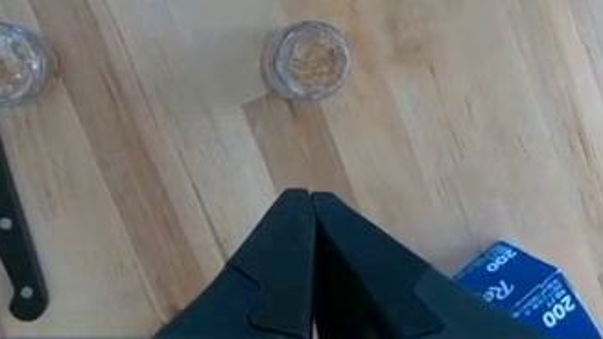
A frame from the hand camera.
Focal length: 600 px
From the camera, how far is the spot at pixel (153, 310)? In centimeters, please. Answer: 34.7
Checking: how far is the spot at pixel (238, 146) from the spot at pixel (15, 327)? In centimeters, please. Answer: 16.0
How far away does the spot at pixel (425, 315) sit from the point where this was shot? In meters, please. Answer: 0.065
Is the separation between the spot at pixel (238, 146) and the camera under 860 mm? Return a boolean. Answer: true
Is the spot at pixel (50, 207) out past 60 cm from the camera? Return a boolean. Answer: false
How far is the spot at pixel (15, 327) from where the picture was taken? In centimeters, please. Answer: 33.0
